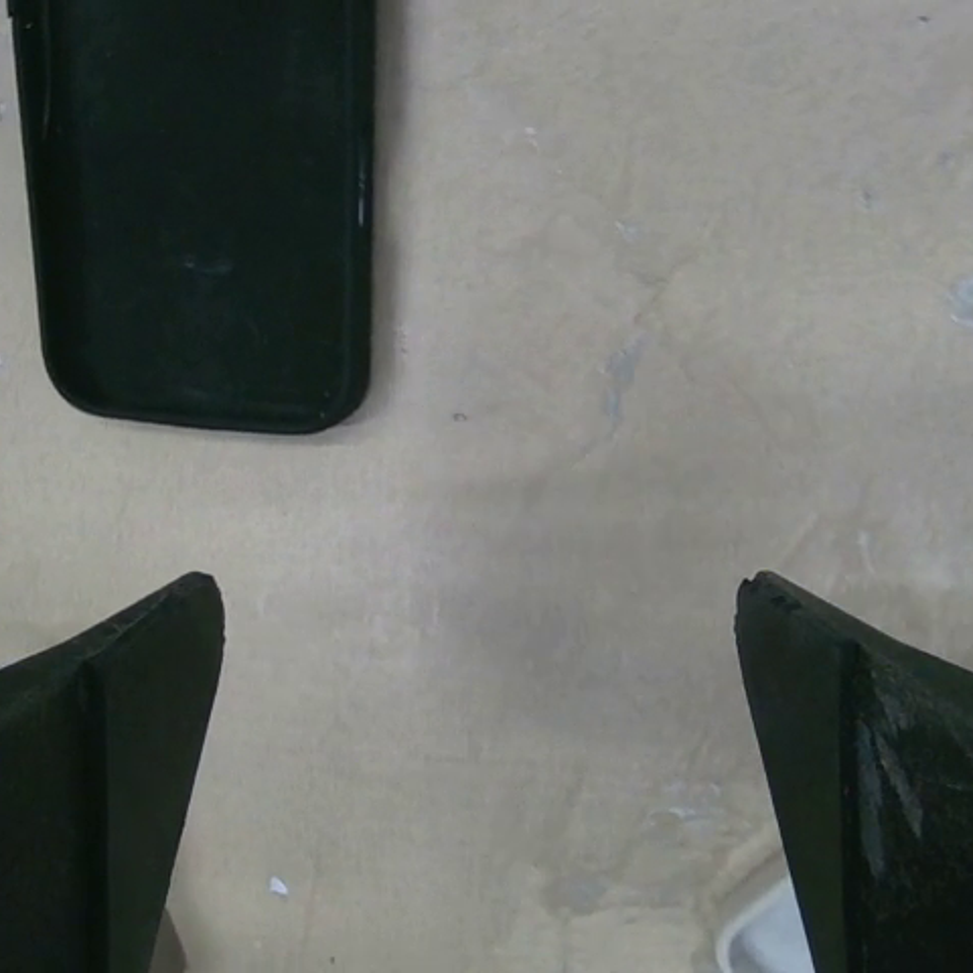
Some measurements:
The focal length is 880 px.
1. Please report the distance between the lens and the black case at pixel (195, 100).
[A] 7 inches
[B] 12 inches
[A]
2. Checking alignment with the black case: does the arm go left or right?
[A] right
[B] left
[B]
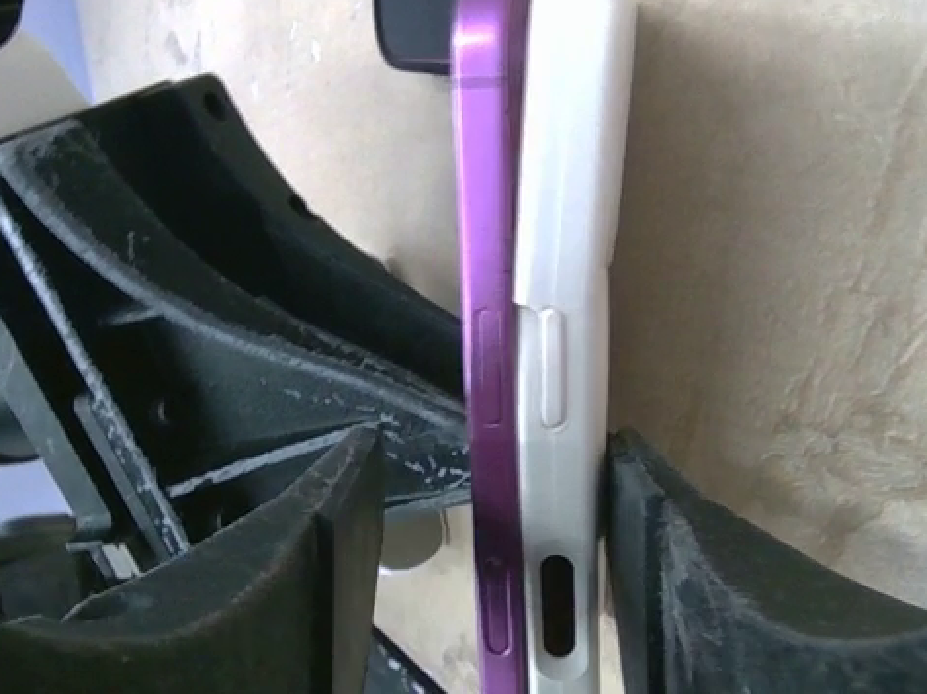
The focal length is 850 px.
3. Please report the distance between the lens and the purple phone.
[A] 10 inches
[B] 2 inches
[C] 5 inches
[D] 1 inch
[C]
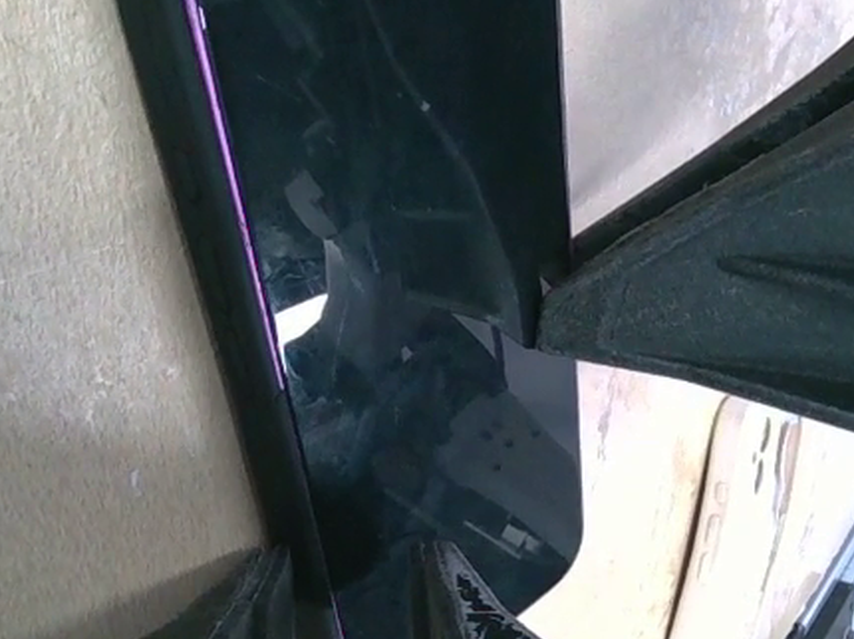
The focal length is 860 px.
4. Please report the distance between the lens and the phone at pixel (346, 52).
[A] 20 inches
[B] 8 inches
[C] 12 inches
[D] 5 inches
[D]
